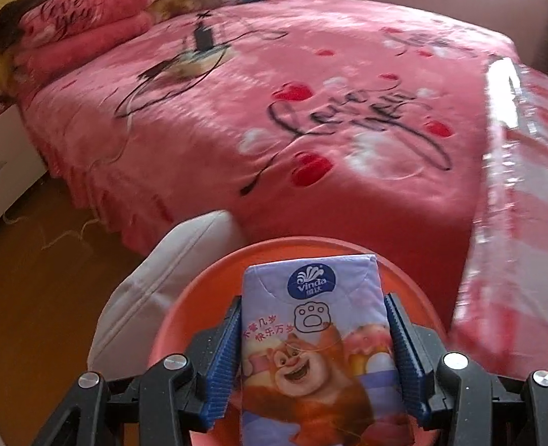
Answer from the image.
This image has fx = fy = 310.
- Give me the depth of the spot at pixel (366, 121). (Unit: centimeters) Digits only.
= 44.0
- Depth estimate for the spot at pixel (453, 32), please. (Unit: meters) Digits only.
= 0.928
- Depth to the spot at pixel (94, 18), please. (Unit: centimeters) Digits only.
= 92.2
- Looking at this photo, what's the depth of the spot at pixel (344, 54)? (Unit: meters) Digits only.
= 0.679
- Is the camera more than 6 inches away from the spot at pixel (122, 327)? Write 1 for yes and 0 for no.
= 1
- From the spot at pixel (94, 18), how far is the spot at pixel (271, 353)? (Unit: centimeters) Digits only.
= 143.9
